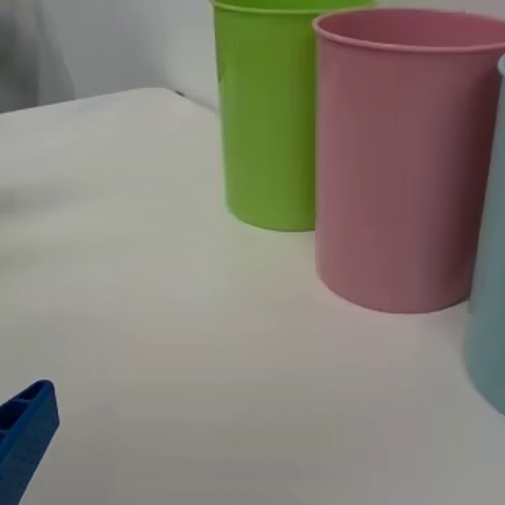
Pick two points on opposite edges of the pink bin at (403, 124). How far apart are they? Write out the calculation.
True size ≈ 26.5 cm
Edge pixels: (418, 10), (418, 311)
Apparent size = 311 − 10 = 301 px
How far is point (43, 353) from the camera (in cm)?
46.8
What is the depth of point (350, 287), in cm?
52.3
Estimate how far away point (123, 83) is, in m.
1.29
